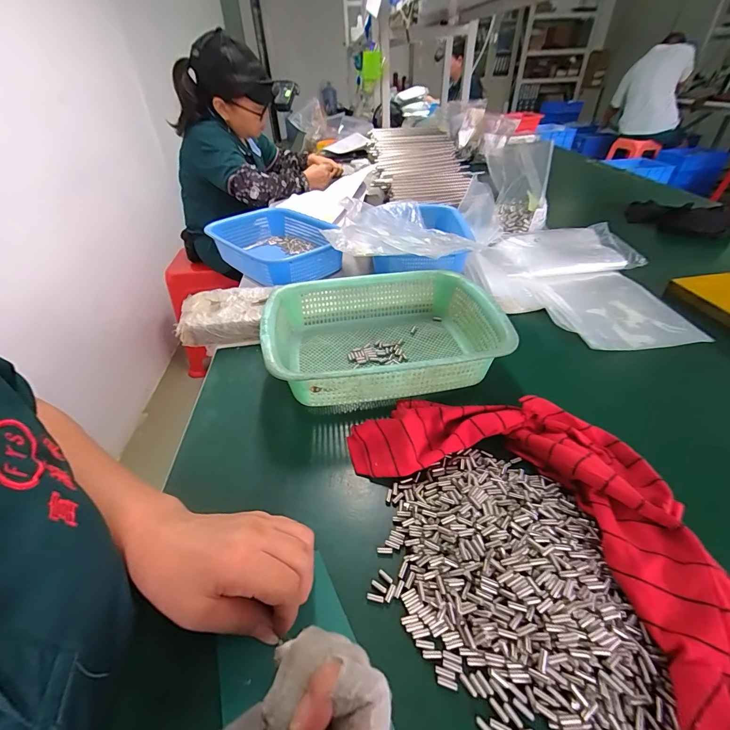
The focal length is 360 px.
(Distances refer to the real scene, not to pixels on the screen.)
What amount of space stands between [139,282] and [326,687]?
1803 mm

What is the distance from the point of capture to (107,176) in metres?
1.47

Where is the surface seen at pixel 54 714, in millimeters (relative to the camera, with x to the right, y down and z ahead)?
(-138, 155, 159)

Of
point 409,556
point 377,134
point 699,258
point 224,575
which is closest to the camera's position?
point 224,575

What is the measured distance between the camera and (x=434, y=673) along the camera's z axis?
0.24 metres

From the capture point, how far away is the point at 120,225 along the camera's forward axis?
1507 mm

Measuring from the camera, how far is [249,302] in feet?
1.88

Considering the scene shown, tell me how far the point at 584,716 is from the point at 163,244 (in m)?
1.86

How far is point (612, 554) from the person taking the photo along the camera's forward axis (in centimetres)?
27.3

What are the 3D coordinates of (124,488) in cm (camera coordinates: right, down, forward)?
(-19.4, 9.9, 28.7)

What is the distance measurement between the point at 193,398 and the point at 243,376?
1.30 meters

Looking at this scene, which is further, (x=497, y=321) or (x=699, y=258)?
(x=699, y=258)

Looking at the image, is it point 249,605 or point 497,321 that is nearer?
point 249,605

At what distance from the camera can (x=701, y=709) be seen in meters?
0.21

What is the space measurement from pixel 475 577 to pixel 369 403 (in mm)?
217

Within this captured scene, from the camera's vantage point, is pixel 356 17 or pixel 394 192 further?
pixel 356 17

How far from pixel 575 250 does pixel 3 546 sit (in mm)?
864

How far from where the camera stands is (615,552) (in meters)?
0.27

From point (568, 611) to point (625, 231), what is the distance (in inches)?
37.01

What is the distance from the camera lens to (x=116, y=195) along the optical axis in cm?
150.4

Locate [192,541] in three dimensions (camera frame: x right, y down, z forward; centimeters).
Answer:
(-12.1, 12.4, 25.1)

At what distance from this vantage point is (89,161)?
1.44 metres

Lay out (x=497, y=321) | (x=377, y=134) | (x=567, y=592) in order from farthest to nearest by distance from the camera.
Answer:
(x=377, y=134)
(x=497, y=321)
(x=567, y=592)
